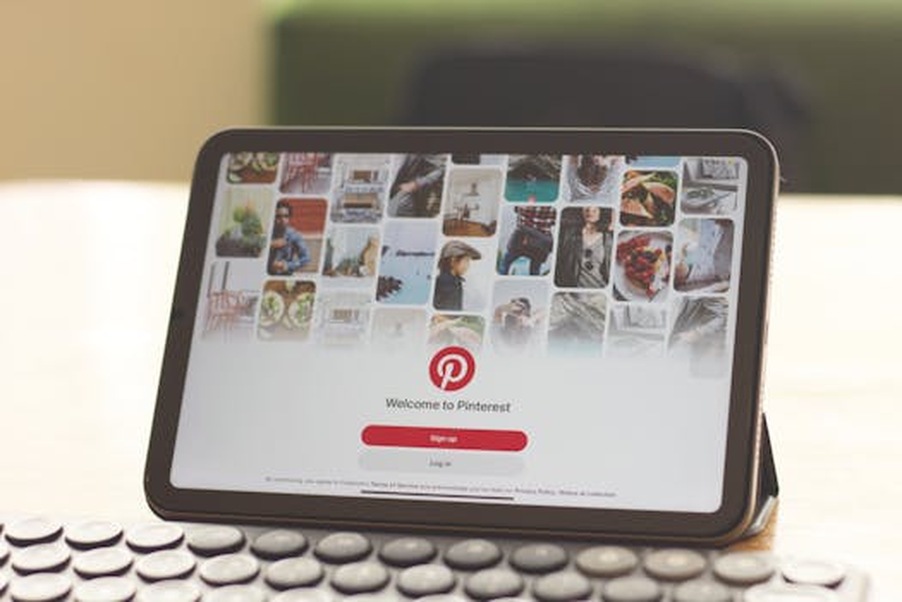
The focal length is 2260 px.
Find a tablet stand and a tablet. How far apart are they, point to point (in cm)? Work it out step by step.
Tablet stand: at (763, 485), depth: about 71.4 cm
Tablet: at (469, 331), depth: about 72.4 cm
Gap in the image plane: about 10.5 cm
Depth gap = 72.4 - 71.4 = 1.0 cm
Straight-line distance = sqrt(gap in the image plane^2 + depth gap^2) = sqrt(10.5^2 + 1.0^2) = 10.5 cm
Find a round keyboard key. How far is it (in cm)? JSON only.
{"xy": [674, 565], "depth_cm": 64.4}
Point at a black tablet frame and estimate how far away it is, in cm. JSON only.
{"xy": [480, 515], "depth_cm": 69.2}
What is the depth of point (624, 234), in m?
0.720
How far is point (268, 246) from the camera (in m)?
0.751
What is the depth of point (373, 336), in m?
0.731
